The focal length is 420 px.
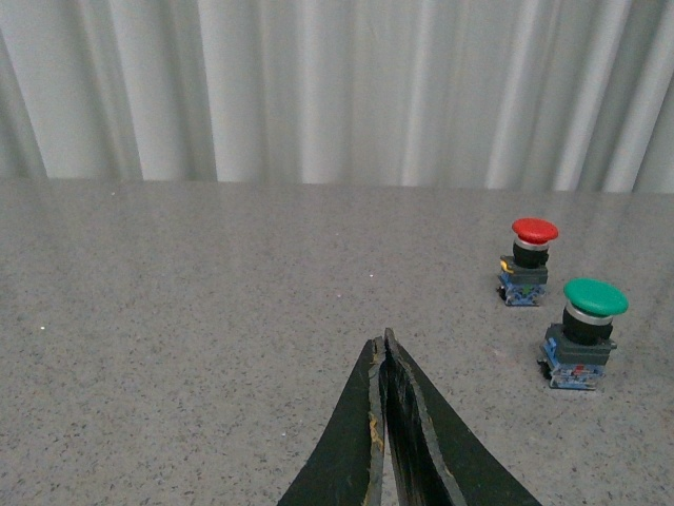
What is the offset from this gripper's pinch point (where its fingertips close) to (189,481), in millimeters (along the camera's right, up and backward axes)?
(-93, -105, -135)

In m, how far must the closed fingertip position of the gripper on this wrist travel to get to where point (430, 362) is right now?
0.239

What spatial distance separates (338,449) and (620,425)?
0.290 metres

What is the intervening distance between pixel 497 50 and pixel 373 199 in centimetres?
28.0

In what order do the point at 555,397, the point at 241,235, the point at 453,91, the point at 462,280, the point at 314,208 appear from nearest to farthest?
the point at 555,397
the point at 462,280
the point at 241,235
the point at 314,208
the point at 453,91

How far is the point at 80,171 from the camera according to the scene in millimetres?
717

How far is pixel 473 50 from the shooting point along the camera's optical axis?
0.609m

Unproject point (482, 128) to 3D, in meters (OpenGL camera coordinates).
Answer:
(0.229, 0.205, -0.654)

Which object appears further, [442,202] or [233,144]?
[233,144]

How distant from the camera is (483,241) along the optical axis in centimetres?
50.9

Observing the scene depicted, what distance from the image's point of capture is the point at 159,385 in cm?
30.0

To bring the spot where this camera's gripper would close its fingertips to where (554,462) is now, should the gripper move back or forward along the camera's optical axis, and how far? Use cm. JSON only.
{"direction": "forward", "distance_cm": 14.8}

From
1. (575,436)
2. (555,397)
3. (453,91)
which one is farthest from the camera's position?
(453,91)

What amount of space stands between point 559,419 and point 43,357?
38.0 cm

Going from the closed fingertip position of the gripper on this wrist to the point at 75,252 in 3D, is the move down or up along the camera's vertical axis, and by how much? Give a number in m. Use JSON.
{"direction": "up", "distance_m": 0.029}

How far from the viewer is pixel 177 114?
0.674 m

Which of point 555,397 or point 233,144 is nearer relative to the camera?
point 555,397

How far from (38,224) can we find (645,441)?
66.9 centimetres

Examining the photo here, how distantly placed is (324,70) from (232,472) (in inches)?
21.70

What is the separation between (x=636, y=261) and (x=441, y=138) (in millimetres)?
324

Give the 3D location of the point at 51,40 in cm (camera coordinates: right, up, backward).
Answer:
(-42.5, 32.5, -62.0)

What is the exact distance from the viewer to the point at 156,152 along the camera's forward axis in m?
0.685

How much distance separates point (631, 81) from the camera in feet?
2.013

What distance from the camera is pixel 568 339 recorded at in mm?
289

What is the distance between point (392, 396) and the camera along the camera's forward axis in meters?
0.082

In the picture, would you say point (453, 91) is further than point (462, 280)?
Yes

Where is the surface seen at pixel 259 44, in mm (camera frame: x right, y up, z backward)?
(-115, 319, -623)
